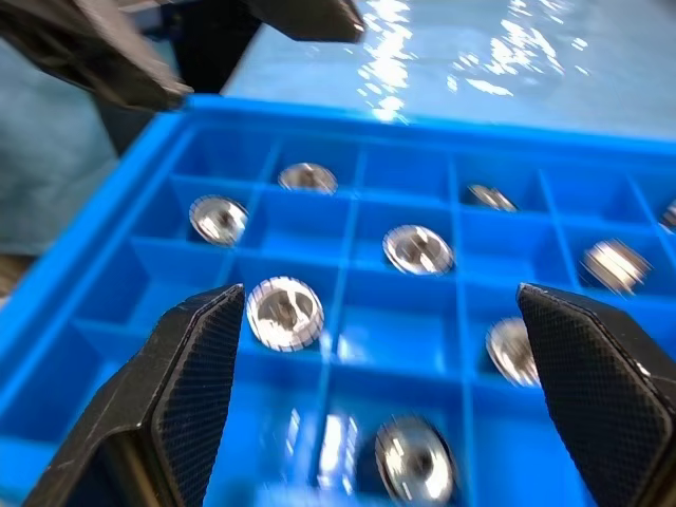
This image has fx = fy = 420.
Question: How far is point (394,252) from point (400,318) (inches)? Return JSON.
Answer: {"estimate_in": 1.4}

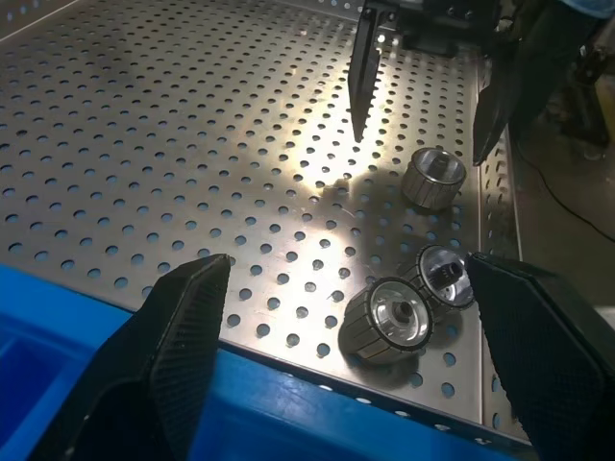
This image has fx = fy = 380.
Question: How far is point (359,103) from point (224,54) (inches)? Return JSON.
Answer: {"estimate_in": 6.7}

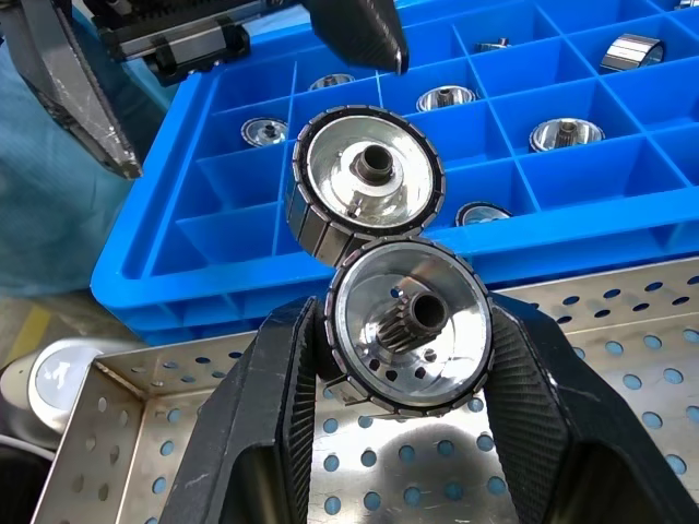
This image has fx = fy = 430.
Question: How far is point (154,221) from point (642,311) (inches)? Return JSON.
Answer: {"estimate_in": 8.6}

